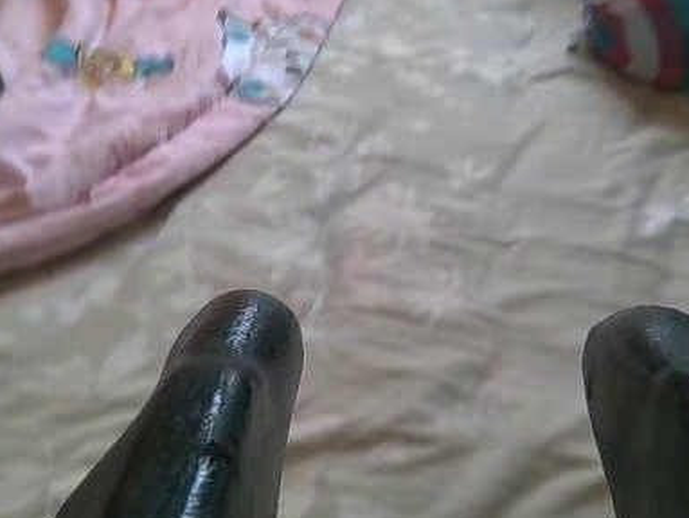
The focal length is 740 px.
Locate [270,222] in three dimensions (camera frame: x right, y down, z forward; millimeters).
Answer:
(-62, -30, 618)

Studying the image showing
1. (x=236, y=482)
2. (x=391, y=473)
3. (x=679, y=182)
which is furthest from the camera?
(x=679, y=182)

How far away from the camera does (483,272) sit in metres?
0.597

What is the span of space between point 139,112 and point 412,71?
0.334 meters

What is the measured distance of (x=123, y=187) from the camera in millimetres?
590

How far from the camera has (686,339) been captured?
0.082 metres

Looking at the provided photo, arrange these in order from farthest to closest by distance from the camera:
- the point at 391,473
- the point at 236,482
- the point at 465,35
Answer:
the point at 465,35
the point at 391,473
the point at 236,482

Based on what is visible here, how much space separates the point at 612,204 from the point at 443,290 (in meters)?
0.233

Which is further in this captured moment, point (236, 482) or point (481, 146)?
point (481, 146)

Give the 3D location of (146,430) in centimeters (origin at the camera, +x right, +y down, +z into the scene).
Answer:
(-1.9, 1.6, 6.8)

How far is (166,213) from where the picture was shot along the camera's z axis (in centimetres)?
60.8

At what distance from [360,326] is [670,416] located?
18.22 inches

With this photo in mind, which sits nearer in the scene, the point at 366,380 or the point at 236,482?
the point at 236,482

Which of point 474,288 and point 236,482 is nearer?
point 236,482

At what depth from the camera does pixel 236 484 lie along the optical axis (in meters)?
0.064

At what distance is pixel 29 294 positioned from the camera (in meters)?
0.521

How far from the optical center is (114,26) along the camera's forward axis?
0.804m

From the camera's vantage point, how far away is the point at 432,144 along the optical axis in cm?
74.3

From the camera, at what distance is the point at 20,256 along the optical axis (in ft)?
1.719

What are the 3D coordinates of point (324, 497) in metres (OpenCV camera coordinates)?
(-0.012, 0.140, 0.420)

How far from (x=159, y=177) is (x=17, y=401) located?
0.226 meters

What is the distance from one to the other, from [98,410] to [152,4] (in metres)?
0.564

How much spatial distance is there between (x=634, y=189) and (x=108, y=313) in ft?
1.680
